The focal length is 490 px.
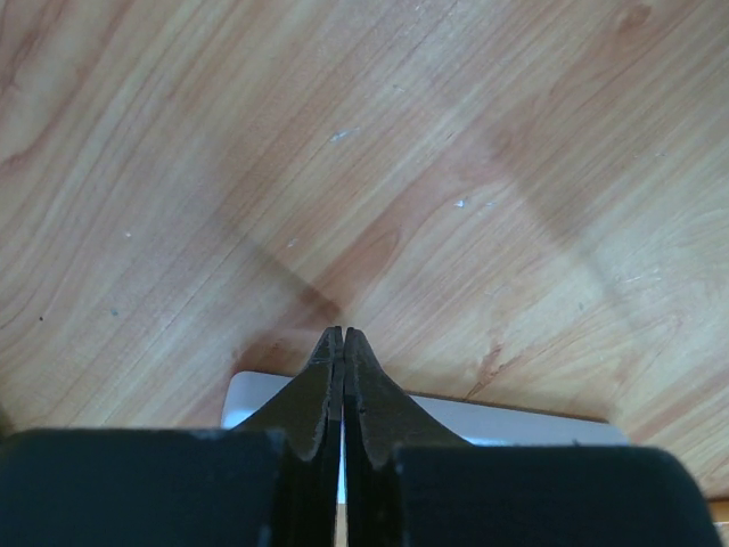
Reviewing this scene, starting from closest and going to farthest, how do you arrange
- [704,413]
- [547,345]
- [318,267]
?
[318,267] < [547,345] < [704,413]

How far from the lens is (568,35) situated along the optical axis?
0.13 metres

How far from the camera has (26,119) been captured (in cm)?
11.7

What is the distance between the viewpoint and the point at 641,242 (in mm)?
160

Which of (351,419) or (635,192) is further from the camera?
(635,192)

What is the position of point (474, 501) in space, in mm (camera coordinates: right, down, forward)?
(7, 14, 31)

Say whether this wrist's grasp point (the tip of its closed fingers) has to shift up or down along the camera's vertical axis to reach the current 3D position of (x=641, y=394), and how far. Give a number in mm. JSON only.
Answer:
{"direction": "down", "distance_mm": 28}

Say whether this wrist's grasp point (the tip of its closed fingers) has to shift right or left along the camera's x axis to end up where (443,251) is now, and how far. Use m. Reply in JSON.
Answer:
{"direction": "right", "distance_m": 0.030}

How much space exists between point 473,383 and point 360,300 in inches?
2.15

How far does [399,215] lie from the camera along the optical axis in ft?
0.47

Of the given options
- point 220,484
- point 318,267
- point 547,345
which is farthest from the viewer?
point 547,345

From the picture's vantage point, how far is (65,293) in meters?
0.14

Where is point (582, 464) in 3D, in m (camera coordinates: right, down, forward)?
(0.015, 0.013, 0.033)

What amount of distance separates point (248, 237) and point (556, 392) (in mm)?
125

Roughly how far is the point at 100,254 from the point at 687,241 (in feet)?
0.59

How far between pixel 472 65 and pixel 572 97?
3.0 cm

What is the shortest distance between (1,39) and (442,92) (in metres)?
0.11

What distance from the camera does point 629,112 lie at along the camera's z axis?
14.0 cm

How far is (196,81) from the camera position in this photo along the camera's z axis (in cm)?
12.0

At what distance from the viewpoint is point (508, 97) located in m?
0.13

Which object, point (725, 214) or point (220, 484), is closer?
point (220, 484)

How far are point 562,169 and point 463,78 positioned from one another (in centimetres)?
4.1

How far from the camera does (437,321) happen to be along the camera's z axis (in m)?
0.16

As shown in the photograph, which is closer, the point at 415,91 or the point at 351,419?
the point at 351,419

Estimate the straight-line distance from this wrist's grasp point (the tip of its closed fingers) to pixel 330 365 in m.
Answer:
0.04

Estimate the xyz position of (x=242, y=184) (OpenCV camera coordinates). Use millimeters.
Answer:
(-33, -24, 133)

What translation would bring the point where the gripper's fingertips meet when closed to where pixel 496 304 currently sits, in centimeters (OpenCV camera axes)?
(4.9, -0.9, 1.3)
